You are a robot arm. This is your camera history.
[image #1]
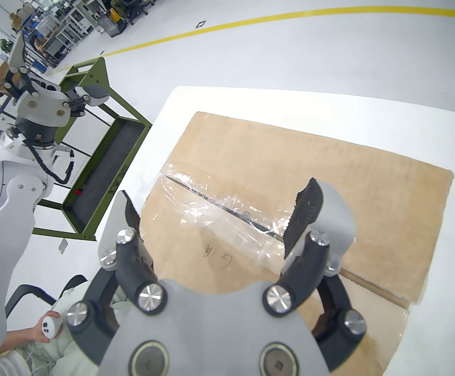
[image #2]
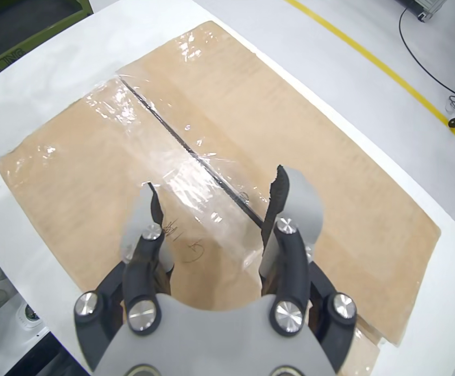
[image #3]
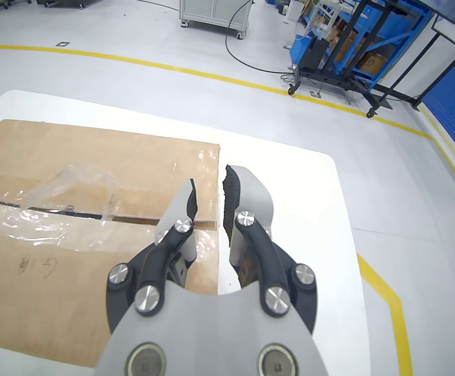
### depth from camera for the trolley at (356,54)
Roughly 69.3 inches.

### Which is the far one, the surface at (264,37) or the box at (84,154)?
The surface at (264,37).

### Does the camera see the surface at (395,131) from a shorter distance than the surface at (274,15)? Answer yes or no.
Yes.

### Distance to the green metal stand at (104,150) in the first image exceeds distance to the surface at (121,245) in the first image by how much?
Roughly 35.2 inches.

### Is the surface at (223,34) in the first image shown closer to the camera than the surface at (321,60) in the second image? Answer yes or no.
No.

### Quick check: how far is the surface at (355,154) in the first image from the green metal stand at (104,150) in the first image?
Roughly 45.4 inches.

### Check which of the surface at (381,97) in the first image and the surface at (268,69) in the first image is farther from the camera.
The surface at (268,69) in the first image.

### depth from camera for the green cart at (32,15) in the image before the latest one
Roughly 20.9 inches.

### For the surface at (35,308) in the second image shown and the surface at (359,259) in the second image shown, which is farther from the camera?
The surface at (35,308) in the second image shown.

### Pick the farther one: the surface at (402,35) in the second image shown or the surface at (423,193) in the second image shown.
The surface at (402,35) in the second image shown.

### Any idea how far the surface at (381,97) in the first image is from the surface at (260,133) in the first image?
Roughly 48.3 inches.

